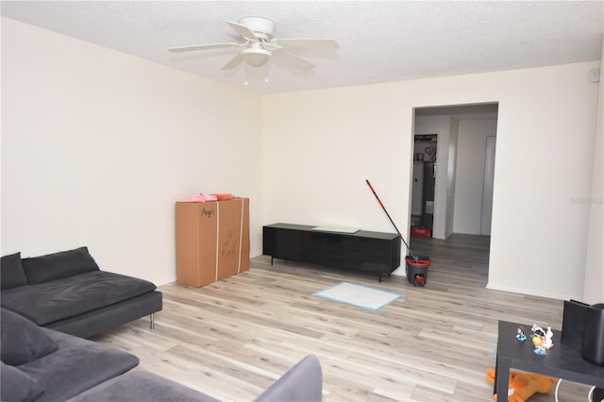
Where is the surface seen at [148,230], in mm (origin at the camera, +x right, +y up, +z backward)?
(-1719, -333, -4332)

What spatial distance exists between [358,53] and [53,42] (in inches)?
109

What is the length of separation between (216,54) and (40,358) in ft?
9.87

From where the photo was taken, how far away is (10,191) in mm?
3141

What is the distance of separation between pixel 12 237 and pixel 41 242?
0.78 ft

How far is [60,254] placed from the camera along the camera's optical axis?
3350 millimetres

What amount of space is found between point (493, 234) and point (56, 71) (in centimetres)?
485

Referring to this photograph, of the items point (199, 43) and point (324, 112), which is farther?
point (324, 112)

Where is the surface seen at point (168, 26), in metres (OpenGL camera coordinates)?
(-1.09, 1.42, -3.15)

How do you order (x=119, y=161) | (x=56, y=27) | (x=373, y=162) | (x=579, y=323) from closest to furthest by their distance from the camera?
(x=579, y=323) < (x=56, y=27) < (x=119, y=161) < (x=373, y=162)

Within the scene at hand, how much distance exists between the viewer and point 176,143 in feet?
15.1

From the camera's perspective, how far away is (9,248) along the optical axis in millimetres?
3164

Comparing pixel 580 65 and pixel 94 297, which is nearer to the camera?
pixel 94 297

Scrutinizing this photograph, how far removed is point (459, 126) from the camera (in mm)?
8273

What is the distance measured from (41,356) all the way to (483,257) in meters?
5.99

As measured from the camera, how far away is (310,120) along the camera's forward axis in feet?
18.7

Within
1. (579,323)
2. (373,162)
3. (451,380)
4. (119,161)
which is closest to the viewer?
(579,323)

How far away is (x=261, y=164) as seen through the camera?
6.14 metres

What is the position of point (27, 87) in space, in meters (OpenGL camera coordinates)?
(-2.29, 0.95, -3.22)

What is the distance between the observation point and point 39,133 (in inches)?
131

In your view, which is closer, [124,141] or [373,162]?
[124,141]

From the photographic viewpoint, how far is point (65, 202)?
354 centimetres

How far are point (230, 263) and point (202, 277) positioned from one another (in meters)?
0.51
